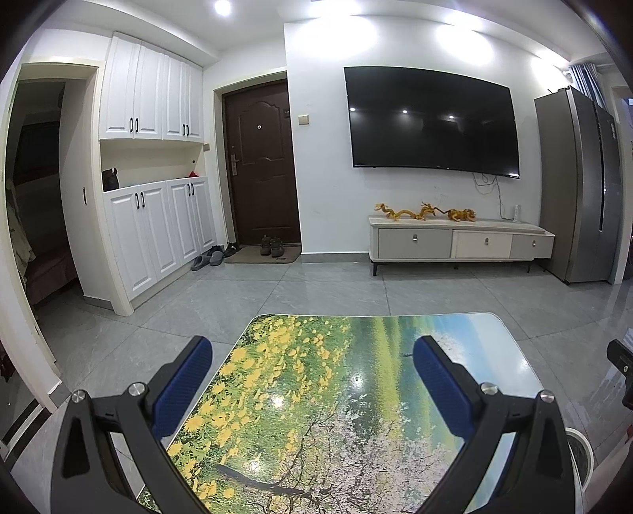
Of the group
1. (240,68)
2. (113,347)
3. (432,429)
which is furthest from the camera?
(240,68)

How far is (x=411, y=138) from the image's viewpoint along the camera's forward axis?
1.62 meters

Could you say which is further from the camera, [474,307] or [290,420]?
[474,307]

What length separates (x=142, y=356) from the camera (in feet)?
3.48

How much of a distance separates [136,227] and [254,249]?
1.41 metres

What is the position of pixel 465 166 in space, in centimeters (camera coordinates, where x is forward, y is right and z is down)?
(161.0, 127.0, -83.7)

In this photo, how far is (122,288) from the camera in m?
1.42

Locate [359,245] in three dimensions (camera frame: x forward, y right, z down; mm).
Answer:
(2117, 410, -189)

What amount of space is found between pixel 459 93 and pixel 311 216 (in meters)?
1.76

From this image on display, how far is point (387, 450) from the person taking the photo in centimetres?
23.4

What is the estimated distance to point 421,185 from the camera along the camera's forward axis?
1794 millimetres

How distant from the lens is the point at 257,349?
459mm

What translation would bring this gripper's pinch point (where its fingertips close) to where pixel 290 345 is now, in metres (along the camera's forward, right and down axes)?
(0.336, -0.045, 0.122)

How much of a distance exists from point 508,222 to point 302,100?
213.5 centimetres

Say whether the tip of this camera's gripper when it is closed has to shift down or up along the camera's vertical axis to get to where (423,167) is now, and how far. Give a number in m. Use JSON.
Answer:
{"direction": "up", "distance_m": 0.829}

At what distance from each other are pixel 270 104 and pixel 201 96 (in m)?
0.87

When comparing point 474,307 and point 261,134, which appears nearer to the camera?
point 474,307

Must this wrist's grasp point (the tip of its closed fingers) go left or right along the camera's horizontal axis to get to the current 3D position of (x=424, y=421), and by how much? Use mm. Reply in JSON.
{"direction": "right", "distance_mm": 156}

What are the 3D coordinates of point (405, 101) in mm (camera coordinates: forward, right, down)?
(1508, 733, -1317)

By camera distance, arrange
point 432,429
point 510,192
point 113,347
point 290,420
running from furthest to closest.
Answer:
point 510,192 → point 113,347 → point 290,420 → point 432,429

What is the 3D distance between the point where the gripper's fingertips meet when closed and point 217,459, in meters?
0.28

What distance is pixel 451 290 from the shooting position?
152.2cm

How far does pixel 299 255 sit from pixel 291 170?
96.9cm

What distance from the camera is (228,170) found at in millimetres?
2676

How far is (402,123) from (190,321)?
212.0 cm

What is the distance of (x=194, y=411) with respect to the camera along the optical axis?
30.6cm

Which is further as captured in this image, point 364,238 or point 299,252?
point 299,252
